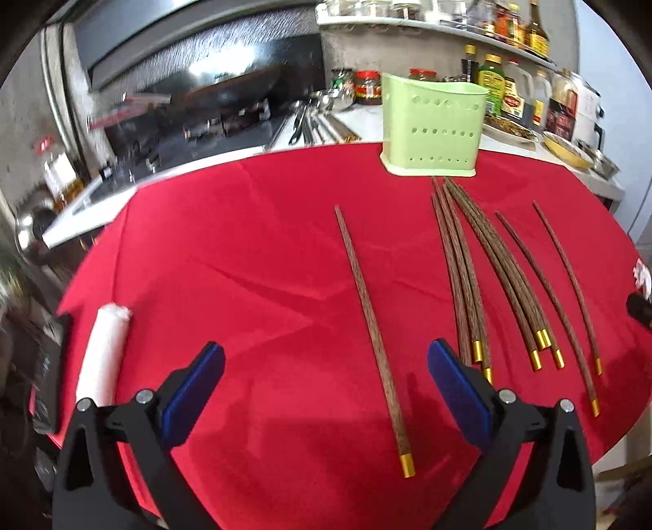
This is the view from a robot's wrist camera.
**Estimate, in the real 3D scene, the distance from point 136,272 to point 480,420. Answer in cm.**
33.7 cm.

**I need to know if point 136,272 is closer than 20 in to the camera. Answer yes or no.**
Yes.

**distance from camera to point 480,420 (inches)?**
2.4 in.

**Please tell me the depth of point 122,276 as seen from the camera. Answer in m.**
0.241 m.

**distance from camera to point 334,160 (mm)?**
351 mm.

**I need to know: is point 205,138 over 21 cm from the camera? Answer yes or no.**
Yes.

